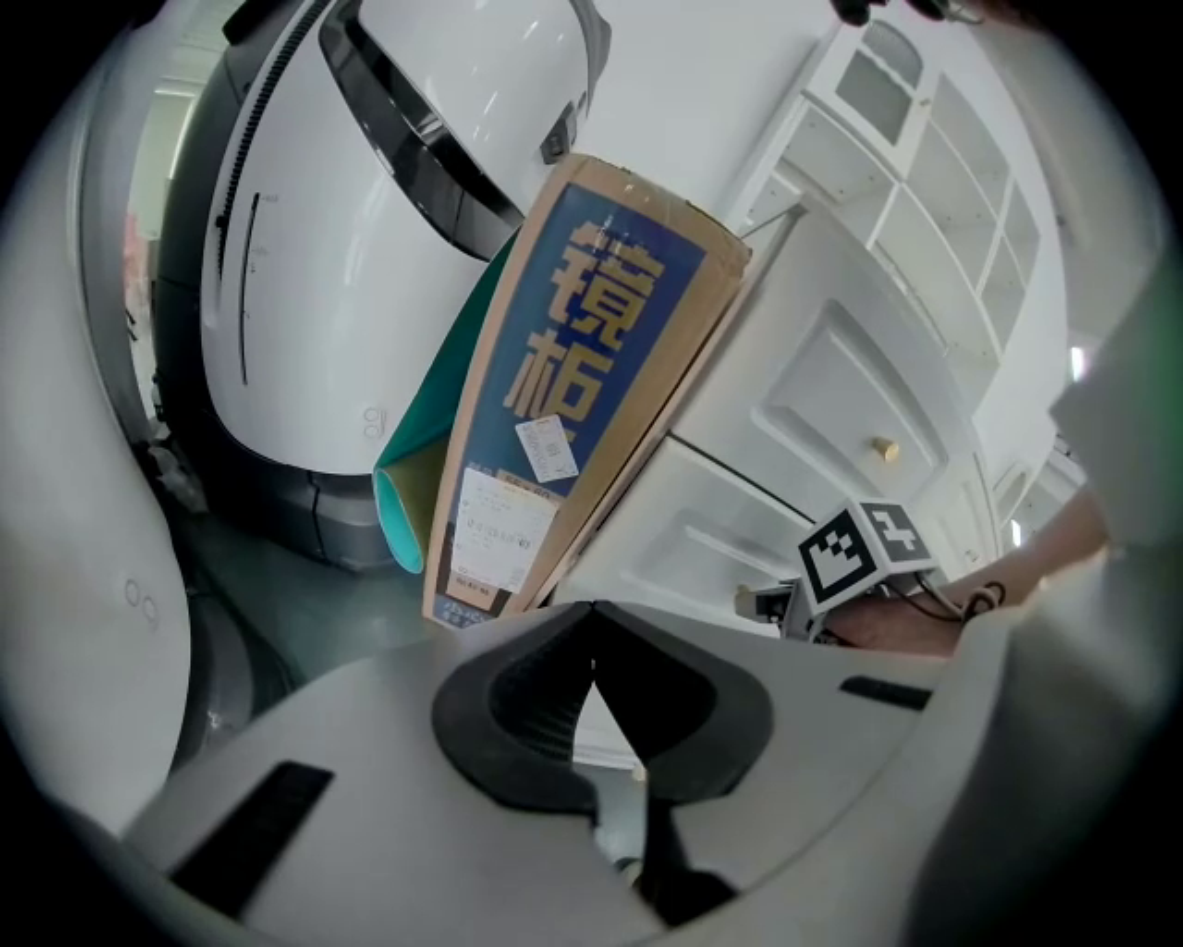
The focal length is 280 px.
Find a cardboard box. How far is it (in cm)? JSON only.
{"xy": [618, 283], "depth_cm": 17.1}
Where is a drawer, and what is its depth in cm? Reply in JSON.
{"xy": [692, 533], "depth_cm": 30.1}
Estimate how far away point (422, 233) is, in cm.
22.0
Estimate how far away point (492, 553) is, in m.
0.326
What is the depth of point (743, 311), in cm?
18.4
